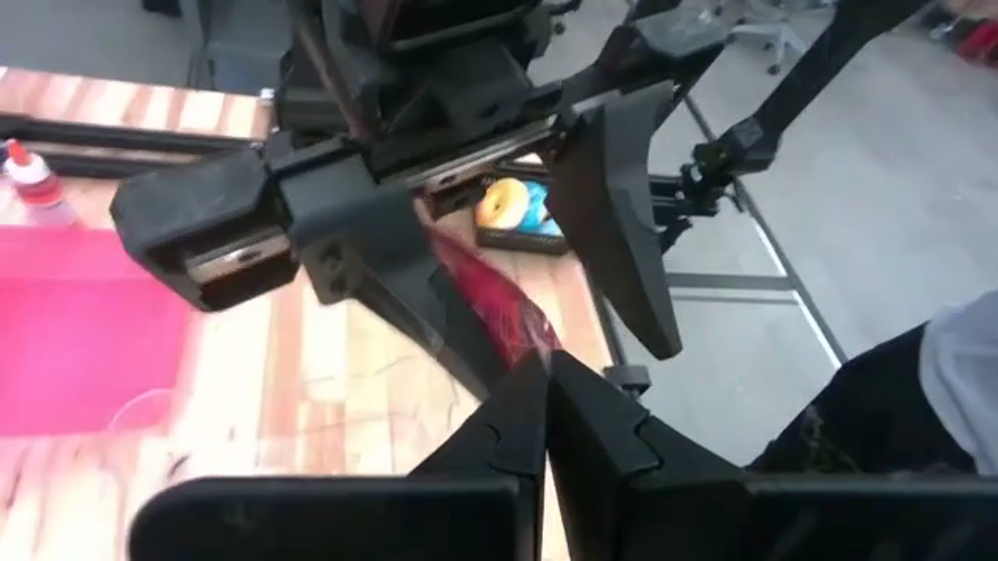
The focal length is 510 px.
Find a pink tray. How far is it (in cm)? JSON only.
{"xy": [95, 321], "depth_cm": 49.9}
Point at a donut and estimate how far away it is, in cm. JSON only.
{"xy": [501, 211], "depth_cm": 65.3}
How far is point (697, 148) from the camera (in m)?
0.828
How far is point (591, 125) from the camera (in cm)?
15.5
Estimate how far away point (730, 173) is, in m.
0.784
